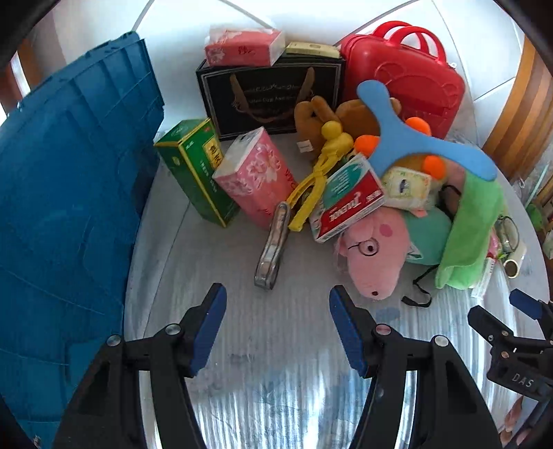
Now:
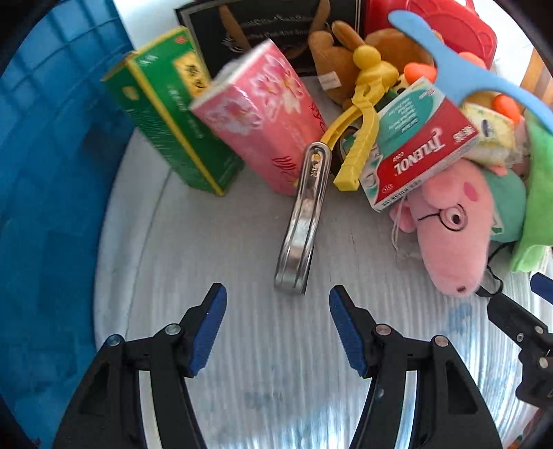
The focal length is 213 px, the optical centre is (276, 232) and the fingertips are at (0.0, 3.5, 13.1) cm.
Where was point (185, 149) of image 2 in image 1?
[207, 198]
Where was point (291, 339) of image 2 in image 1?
[262, 318]
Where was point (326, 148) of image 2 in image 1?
[288, 205]
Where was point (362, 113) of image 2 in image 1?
[315, 180]
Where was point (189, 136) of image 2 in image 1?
[208, 190]
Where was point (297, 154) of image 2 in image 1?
[272, 207]
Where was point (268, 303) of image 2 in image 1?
[249, 295]
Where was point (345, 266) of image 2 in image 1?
[301, 274]
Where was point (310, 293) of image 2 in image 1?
[277, 289]
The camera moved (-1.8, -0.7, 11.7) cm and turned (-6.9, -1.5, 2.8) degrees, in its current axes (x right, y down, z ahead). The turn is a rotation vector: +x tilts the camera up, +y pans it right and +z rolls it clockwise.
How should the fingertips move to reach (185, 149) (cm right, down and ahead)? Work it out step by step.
In image 1: (207, 198)
Lens distortion: too large to triangulate
Depth ≈ 15.3 cm
Right of the camera ≈ -7.4 cm
Down from the camera ≈ -6.8 cm
From the fingertips = (right, down, depth) - fingertips = (-7.4, -6.8, 15.3) - (0.0, 3.5, 13.1) = (-7.4, -10.3, 2.2) cm
Between the fingers? no
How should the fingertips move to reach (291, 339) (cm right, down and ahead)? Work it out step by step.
In image 1: (262, 318)
Lens distortion: small
Corrected for the turn = (262, 318) rotated by (6.9, 1.5, -2.8) degrees = (271, 290)
Shift in y = 290 - 339 = -49 px
Pixels from centre = 290 - 232 = 58 px
Depth = (focal length · move down - pixels from centre · move ahead) / shift = (213 · (-0.7) - 58 · 11.7) / (-49) = (-149.1 - 678.6) / (-49) = -827.7 / (-49) = 16.9 cm
Right of the camera ≈ 1.3 cm
Down from the camera ≈ 9.3 cm
From the fingertips = (right, down, depth) - fingertips = (1.3, 9.3, 16.9) - (0.0, 3.5, 13.1) = (1.3, 5.8, 3.8) cm
Between the fingers? no
